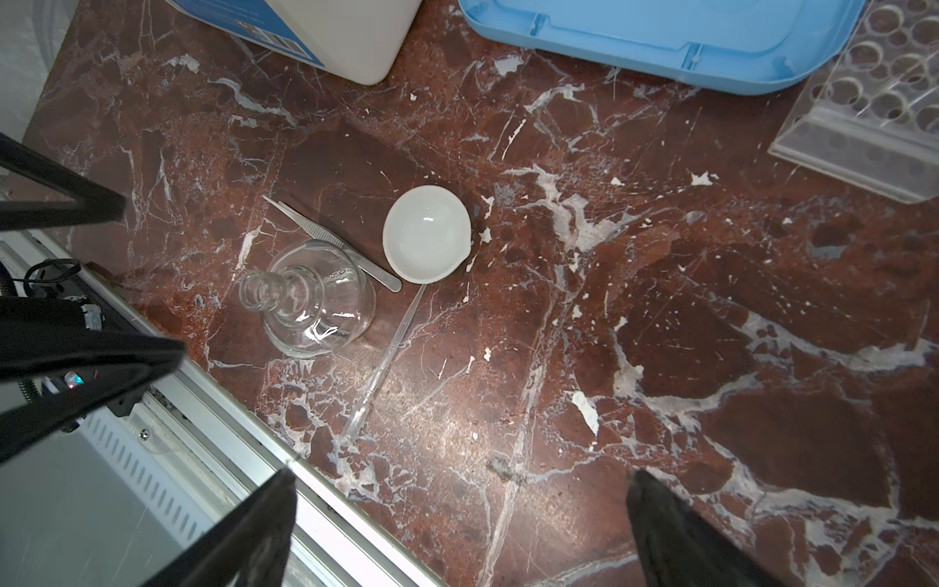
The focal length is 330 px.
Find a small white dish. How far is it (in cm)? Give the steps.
Pixel: (425, 235)
Endpoints: (405, 192), (447, 275)
Size in pixels = sqrt((447 - 405)**2 + (275 - 192)**2) = 93 px
Real size ~ 6.5 cm
Distance from the camera = focal length * real size / size in pixels = 330 * 6.5 / 93 = 23.1 cm
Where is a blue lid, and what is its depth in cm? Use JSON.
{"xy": [731, 45], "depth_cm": 20.9}
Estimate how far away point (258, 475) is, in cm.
28.3
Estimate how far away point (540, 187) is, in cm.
23.9
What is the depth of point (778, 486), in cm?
19.0
